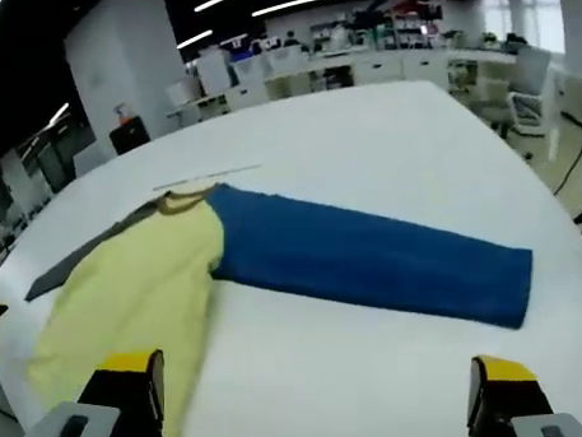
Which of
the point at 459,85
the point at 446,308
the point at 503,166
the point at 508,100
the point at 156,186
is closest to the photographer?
the point at 446,308

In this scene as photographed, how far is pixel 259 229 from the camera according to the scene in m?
0.32

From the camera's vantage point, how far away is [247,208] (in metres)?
0.36

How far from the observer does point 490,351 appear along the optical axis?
13.0cm

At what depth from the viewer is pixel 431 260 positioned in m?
0.21

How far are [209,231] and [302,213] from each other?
124 mm

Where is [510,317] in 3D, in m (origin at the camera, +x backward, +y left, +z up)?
(-0.139, -0.159, -0.071)

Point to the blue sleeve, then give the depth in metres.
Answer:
(378, 261), 0.228 metres

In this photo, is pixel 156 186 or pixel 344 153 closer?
pixel 344 153

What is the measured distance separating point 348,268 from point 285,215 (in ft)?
0.39

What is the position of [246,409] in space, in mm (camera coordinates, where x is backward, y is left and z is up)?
(-152, 34, -132)

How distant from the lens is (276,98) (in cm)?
243.5

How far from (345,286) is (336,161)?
0.810 ft

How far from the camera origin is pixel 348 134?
19.63 inches

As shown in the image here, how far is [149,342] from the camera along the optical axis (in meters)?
0.22

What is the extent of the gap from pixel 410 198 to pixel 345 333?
181mm

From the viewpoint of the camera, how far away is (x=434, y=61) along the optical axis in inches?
67.04

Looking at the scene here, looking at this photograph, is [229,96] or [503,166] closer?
[503,166]
